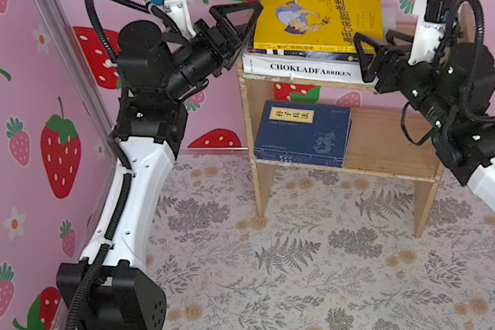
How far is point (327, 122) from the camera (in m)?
0.923
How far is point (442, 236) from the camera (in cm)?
106.7
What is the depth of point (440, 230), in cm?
107.6
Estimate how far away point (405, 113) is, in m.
0.700
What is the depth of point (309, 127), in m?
0.922
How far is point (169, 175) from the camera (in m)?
1.195
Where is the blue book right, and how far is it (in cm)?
(312, 134), 91.4 cm
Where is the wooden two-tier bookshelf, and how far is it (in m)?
(386, 148), 0.950 m
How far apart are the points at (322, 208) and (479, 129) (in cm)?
57.5
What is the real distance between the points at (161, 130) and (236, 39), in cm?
16.8
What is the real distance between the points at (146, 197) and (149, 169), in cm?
3.7
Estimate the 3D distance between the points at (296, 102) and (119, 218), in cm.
71.8
